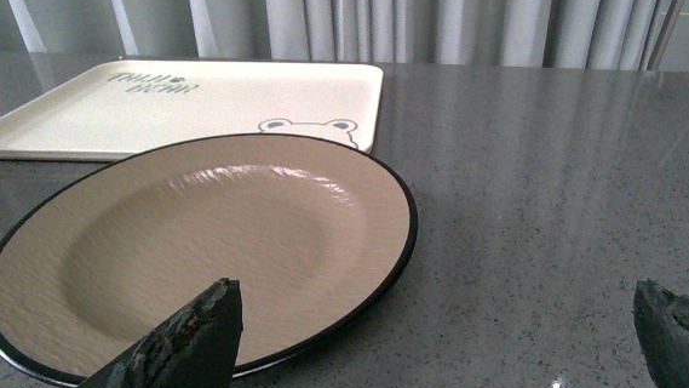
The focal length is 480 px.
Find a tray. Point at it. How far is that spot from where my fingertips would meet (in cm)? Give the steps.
Where the fingertips would meet: at (425, 293), depth ≈ 10.0 cm
Tray: at (182, 108), depth ≈ 54.5 cm
Ahead = object depth − fingertip depth = 54.5 − 10.0 = 44.5 cm
Right of the fingertips ≈ -24.1 cm
Down from the fingertips ≈ -11.0 cm
Total distance = √(ahead² + right² + down²) = √(44.5² + (-24.1)² + (-11.0)²) = 51.8 cm
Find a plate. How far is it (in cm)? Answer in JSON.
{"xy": [182, 239], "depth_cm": 30.6}
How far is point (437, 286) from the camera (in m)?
0.298
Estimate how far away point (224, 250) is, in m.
0.301
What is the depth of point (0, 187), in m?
0.396
